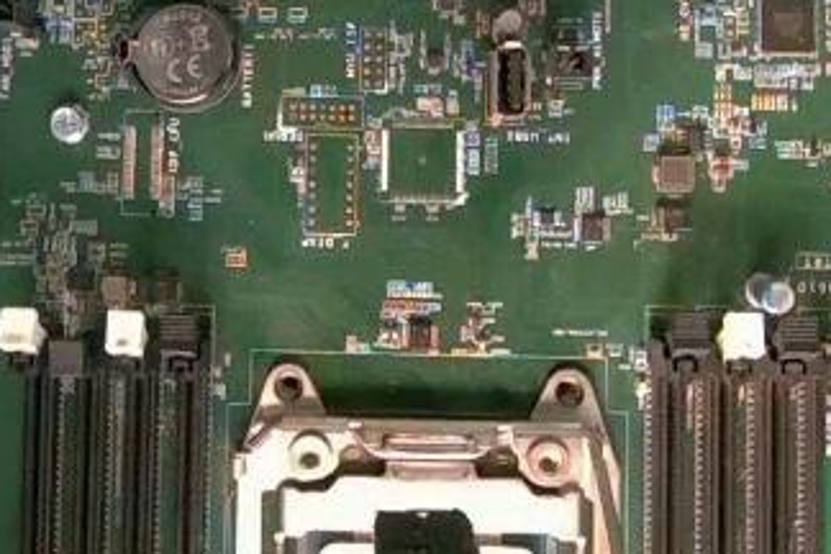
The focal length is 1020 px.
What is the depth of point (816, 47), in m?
0.204
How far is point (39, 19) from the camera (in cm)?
21.0
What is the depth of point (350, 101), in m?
0.208
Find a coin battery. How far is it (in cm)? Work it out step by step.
Pixel: (178, 47)
Edges: (126, 55), (237, 55)
Apparent size = 237 - 126 = 111 px
Real size ≈ 2.2 cm
Distance from the camera = focal length * real size / apparent size = 1020 * 2.2 / 111 = 20.2 cm
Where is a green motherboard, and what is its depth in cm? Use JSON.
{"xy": [416, 170], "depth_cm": 20.6}
